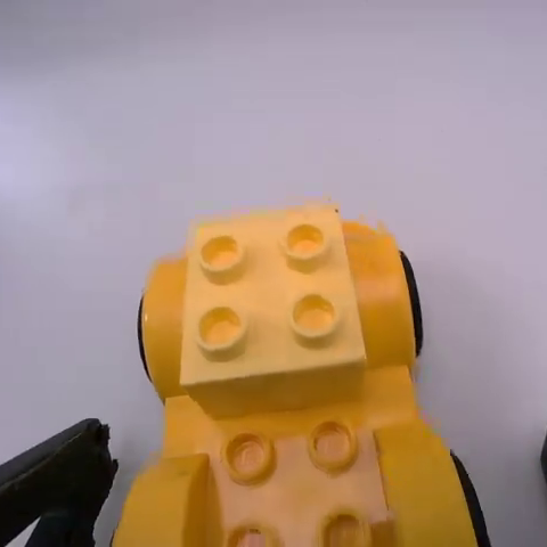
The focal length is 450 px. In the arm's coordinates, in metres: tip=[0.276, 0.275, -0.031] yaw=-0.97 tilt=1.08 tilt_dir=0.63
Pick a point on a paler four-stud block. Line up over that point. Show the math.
Paler four-stud block: pixel (271, 296)
Spot straight below the gripper: (327, 442)
Offset right in the image ~ -0.008 m
Offset up in the image ~ 0.019 m
Image right, in the arm's axes = (cos(yaw), sin(yaw)) = (cos(-0.97), sin(-0.97)) = (0.565, -0.825)
Image up, in the arm's axes = (-sin(yaw), cos(yaw)) = (0.825, 0.565)
Move = offset right * image right + offset up * image up = -0.008 * (0.565, -0.825) + 0.019 * (0.825, 0.565) = (0.011, 0.017) m
Target = tip + move = (0.276, 0.275) + (0.011, 0.017) = (0.287, 0.292) m
Length of the move = sqrt(0.011**2 + 0.017**2) = 0.02025 m
Lined up before the move (within 0.02 m)? 0.02025 >= 0.02, so no
